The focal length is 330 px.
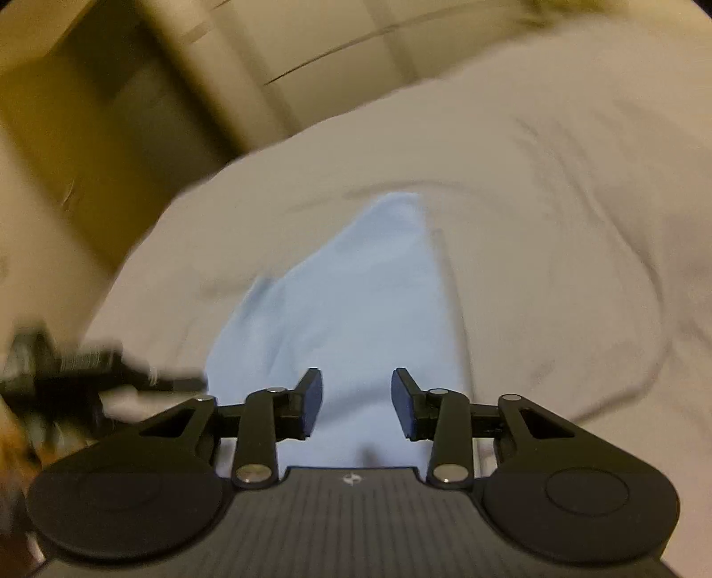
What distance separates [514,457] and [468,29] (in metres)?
1.993

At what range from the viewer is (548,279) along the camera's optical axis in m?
0.211

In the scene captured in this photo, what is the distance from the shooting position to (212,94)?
1.571 meters

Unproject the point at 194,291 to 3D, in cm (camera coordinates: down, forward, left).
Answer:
(-1.1, 42.2, 22.2)

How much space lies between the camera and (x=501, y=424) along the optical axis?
8.2 cm

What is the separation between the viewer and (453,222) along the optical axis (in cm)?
30.0

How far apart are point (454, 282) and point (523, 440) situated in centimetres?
19.5

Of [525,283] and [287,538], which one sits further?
[525,283]

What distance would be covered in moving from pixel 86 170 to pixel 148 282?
1.679 meters

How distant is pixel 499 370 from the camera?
0.185m

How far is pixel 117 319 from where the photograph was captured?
498 mm

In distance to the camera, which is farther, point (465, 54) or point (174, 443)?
point (465, 54)

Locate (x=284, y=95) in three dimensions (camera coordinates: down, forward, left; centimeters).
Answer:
(-117.5, 160.7, 39.8)

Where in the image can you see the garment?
[356, 303]

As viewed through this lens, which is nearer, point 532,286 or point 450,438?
point 450,438

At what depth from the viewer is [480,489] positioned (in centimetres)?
5.2

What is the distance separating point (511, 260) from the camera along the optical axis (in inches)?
9.49

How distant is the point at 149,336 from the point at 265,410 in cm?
41.4
